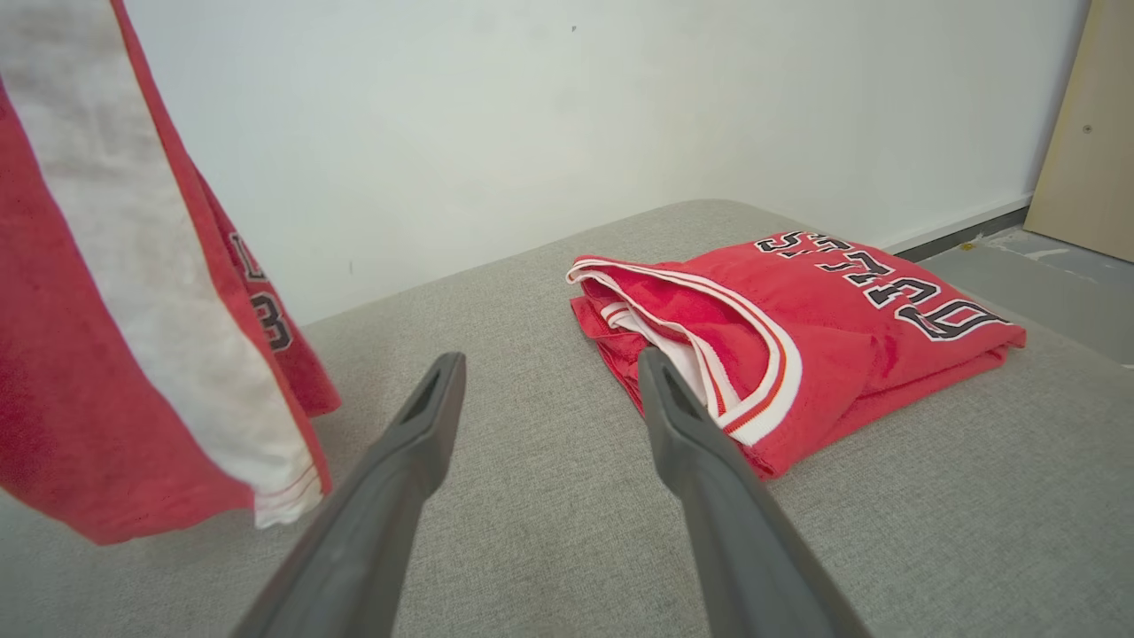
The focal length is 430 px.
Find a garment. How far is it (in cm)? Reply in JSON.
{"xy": [812, 333], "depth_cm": 21.7}
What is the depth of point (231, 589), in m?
0.201
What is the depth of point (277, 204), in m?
0.542
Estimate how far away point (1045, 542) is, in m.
0.156
